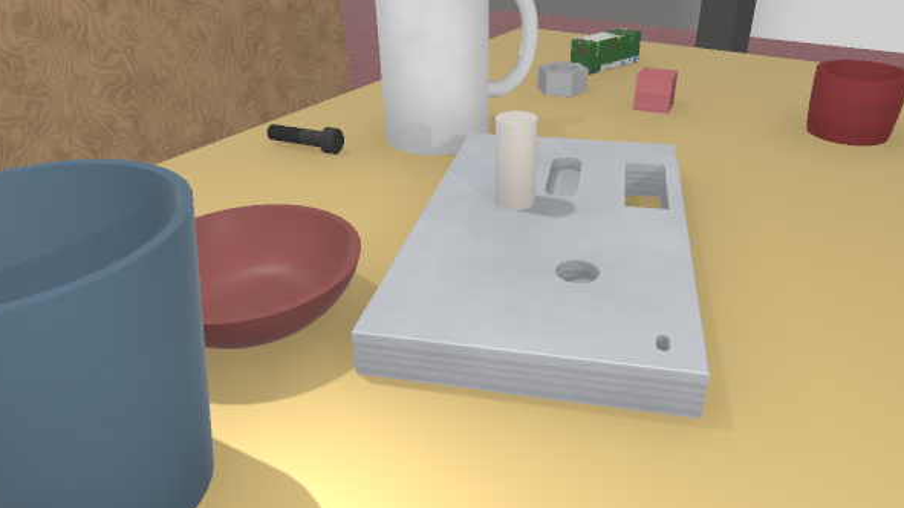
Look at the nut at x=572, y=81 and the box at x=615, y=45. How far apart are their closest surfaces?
about 0.028 metres
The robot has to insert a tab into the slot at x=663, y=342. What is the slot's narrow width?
about 0.004 metres
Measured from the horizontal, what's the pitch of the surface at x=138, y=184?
about 82°
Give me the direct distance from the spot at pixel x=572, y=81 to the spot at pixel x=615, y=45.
about 0.087 metres
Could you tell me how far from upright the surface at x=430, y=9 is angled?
about 0°
